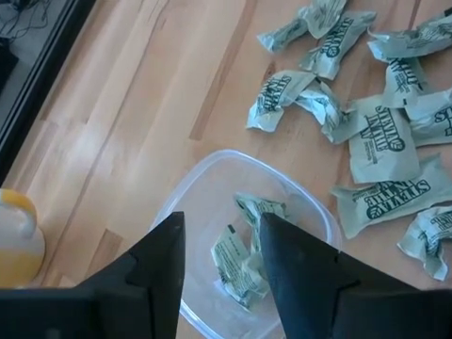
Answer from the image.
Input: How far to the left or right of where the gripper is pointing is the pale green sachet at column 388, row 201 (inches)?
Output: right 3.7
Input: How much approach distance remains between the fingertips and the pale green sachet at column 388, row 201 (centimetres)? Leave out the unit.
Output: 5.3
